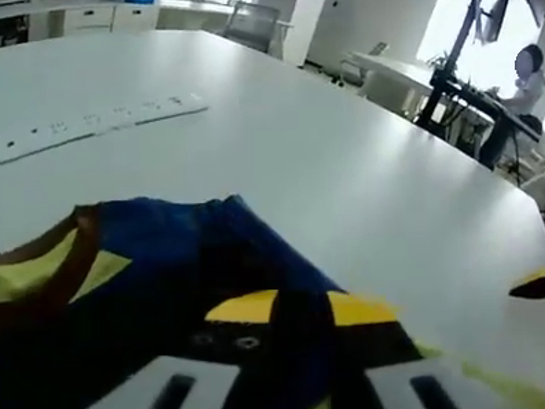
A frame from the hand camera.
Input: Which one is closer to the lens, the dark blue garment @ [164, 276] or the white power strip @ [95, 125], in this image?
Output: dark blue garment
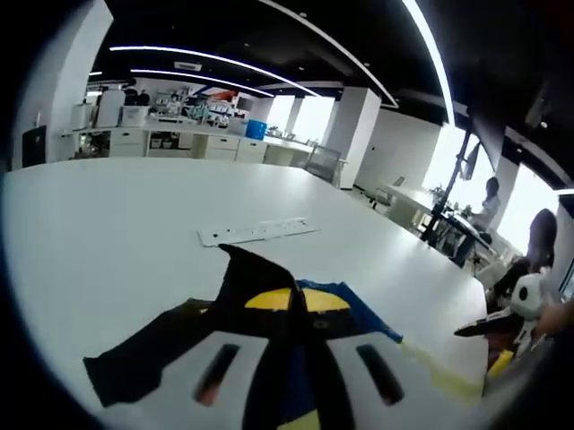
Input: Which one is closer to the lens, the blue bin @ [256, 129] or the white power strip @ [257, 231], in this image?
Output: white power strip
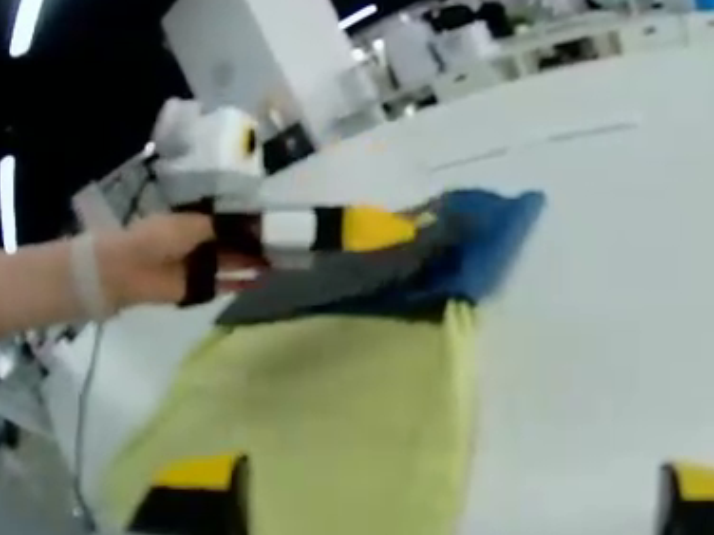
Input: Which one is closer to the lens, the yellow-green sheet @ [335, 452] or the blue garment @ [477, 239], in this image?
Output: yellow-green sheet
